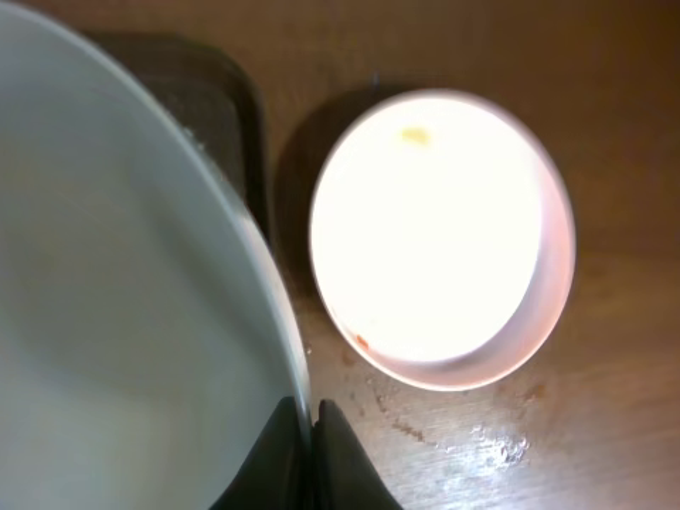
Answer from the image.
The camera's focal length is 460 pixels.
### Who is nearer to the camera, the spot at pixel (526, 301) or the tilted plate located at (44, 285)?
The tilted plate located at (44, 285)

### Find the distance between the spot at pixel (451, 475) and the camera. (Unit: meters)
0.308 m

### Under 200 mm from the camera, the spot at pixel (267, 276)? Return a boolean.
True

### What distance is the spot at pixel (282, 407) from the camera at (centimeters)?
8.6 cm

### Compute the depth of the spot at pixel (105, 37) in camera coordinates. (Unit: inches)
10.6 in

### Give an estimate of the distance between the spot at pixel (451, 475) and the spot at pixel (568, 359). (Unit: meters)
0.122 m

